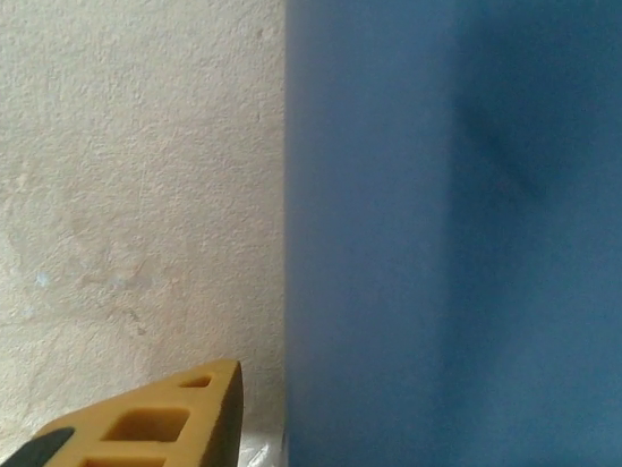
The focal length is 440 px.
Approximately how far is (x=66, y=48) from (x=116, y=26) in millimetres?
11

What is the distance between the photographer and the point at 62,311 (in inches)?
3.71

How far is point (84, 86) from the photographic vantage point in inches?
3.42

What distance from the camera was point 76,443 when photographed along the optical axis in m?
0.061

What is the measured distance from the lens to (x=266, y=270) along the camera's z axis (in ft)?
0.323

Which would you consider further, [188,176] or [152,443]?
[188,176]

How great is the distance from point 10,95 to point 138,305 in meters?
0.051

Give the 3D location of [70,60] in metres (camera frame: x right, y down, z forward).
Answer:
(-0.049, -0.035, 0.086)

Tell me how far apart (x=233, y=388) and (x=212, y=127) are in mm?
52

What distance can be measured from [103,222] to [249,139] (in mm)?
36

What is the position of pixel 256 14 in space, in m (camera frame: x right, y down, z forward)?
(-0.011, -0.045, 0.089)

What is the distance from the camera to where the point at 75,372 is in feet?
0.318

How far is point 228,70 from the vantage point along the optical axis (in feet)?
0.295

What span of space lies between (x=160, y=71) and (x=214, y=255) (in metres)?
0.040

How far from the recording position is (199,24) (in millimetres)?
88

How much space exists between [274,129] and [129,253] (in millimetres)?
41

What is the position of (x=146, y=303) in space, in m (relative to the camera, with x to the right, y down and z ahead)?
(-0.036, 0.015, 0.096)

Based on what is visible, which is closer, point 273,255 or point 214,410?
point 214,410

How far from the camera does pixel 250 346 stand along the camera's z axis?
0.101m

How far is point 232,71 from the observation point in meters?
0.090

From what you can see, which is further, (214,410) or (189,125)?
(189,125)
